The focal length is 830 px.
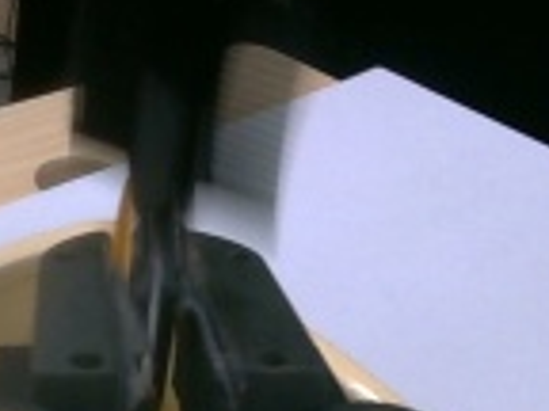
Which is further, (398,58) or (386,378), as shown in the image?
(398,58)

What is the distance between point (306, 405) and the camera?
0.079m

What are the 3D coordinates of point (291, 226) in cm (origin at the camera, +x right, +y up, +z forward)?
(0.6, -1.0, 39.3)

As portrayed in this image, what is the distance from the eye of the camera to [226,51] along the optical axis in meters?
0.093

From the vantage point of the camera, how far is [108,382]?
0.075 m

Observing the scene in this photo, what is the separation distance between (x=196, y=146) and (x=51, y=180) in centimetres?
32.7

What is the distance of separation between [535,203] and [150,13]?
0.414 metres

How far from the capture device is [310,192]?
42.3cm

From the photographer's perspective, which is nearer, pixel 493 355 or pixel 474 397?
pixel 474 397

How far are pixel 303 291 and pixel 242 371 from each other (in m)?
0.276

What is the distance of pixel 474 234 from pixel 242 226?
12.4cm

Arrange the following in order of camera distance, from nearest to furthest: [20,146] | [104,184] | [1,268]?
[1,268]
[104,184]
[20,146]

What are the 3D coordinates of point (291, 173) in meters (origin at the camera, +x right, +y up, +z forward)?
(0.007, 0.016, 0.435)

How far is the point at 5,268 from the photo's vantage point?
0.145 metres

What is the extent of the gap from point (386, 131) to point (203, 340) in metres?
0.428

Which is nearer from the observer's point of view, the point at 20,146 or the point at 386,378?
the point at 386,378

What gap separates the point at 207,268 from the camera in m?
0.098

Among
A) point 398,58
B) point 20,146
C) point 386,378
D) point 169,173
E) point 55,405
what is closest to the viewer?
point 55,405

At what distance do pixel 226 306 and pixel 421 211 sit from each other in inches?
13.98

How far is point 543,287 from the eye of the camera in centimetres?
40.7

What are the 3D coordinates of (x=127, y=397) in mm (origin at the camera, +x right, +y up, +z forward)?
(-14, -18, 78)

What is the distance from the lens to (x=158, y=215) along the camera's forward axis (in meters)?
0.096

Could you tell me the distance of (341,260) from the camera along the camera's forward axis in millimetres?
380
